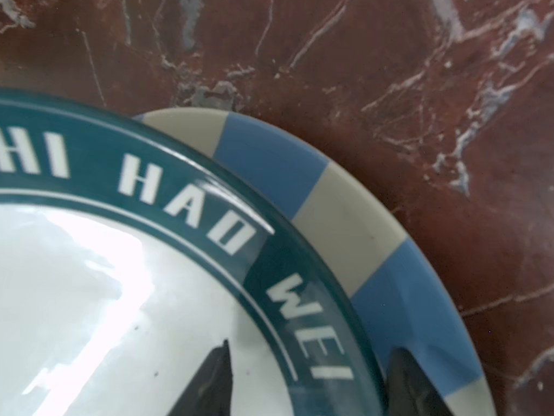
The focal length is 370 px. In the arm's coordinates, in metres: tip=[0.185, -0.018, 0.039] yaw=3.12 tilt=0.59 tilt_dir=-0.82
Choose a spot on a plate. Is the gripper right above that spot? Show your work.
Plate: pixel (34, 261)
Going straight down, the gripper lands at: (306, 359)
Offset right in the image ≈ -0.068 m
Offset up in the image ≈ 0.024 m
Image right, in the arm's axes = (cos(yaw), sin(yaw)) = (cos(3.12), sin(3.12)) = (-1.000, 0.022)
Image up, in the arm's axes = (-sin(yaw), cos(yaw)) = (-0.022, -1.000)
Move = offset right · image right + offset up · image up = -0.068 · (-1.000, 0.022) + 0.024 · (-0.022, -1.000) = (0.067, -0.025) m
New position = tip + move = (0.185, -0.018) + (0.067, -0.025) = (0.252, -0.043) m
Distance to move = √(0.067² + (-0.025)²) = 0.072 m
Lined up (within 0.02 m)? 0.072 ≥ 0.02, so no
